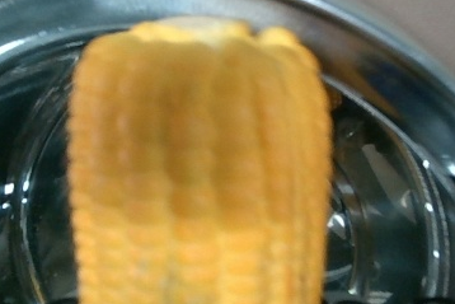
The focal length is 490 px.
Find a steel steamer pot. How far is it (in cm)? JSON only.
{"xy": [442, 213], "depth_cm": 16.3}
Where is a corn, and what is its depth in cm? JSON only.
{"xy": [200, 143], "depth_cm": 10.6}
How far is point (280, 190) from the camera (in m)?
0.109
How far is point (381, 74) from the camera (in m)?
0.120
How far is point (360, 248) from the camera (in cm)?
19.2
